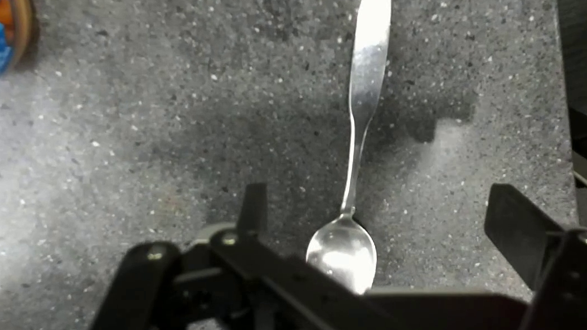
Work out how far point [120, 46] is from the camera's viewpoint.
Approximately 0.196 meters
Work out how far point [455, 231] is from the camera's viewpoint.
Approximately 0.225 meters
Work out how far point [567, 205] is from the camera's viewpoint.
Approximately 0.212 meters
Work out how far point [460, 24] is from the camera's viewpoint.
Approximately 0.181 meters
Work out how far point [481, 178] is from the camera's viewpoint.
Approximately 0.210 meters
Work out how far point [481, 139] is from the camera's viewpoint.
Approximately 0.202 meters
